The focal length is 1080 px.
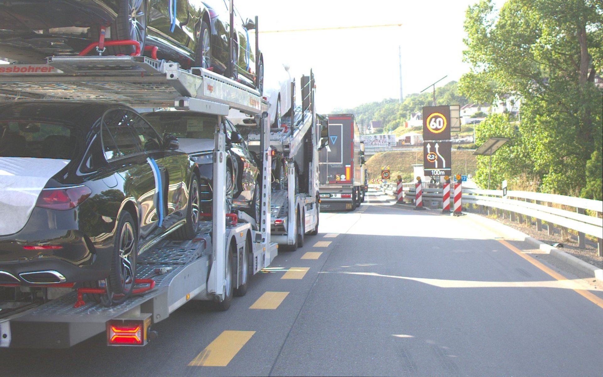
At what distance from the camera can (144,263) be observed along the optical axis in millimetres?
9711

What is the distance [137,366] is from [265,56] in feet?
29.2

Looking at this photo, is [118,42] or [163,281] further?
[163,281]

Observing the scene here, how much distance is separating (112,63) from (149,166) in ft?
5.47

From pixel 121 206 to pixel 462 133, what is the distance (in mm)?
46016

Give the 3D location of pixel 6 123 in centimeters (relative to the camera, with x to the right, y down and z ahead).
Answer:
(-212, -44, 781)

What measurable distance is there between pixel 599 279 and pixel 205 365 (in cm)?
789

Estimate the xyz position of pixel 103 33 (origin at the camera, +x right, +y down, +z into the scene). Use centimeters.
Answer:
(-136, -104, 745)

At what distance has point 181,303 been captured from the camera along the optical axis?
906 cm

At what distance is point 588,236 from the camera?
20.7 m

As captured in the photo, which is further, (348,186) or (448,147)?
(448,147)

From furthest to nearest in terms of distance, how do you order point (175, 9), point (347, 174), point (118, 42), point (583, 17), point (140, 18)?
point (583, 17) → point (347, 174) → point (175, 9) → point (140, 18) → point (118, 42)

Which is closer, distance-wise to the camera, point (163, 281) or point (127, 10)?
point (127, 10)

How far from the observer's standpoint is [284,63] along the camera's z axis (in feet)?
66.6

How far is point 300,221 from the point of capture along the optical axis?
1914 cm

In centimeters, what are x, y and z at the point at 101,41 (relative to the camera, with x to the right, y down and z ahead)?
(-137, -98, 745)

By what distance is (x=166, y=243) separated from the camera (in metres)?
10.6

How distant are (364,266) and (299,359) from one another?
8474mm

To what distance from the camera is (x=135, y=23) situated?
26.3 ft

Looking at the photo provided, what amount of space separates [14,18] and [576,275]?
1000cm

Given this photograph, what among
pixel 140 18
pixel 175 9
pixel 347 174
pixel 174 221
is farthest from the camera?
pixel 347 174

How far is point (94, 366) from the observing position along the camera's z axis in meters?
6.95

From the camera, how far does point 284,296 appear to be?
42.4 ft
